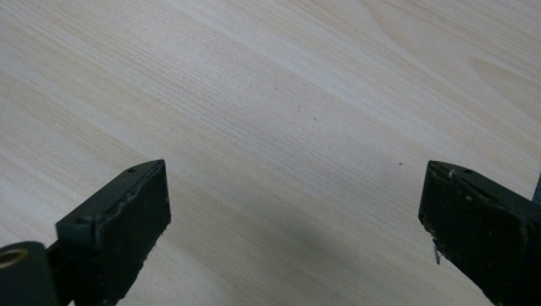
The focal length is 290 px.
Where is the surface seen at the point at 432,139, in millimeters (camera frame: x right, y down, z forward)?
(92, -8, 161)

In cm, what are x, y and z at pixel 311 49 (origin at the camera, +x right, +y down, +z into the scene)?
(2.4, -6.1, 16.9)

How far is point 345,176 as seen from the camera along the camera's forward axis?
0.502 feet

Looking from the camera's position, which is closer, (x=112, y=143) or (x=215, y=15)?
(x=112, y=143)

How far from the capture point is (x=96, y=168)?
0.475 ft

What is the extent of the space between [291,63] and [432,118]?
0.09 metres

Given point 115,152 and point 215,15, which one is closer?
point 115,152

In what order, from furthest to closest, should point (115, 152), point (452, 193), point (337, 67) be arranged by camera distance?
point (337, 67) > point (115, 152) > point (452, 193)

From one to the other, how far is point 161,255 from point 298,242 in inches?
2.65

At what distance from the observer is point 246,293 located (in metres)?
0.14

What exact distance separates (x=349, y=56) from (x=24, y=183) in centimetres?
18.7

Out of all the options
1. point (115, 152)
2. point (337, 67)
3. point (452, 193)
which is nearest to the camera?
point (452, 193)

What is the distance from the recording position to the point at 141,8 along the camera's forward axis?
0.546 feet

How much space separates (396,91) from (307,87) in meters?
0.05

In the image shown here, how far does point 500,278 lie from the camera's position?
66mm

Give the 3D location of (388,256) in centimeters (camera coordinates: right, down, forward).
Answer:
(6.0, 5.3, 14.5)

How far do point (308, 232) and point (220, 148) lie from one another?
0.207 feet

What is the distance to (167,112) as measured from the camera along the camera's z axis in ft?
0.51

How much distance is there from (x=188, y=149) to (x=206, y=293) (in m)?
0.07

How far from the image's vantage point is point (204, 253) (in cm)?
13.9

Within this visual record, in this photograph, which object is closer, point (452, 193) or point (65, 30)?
point (452, 193)

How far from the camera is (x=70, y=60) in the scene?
0.16 m

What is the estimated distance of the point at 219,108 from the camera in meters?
0.16
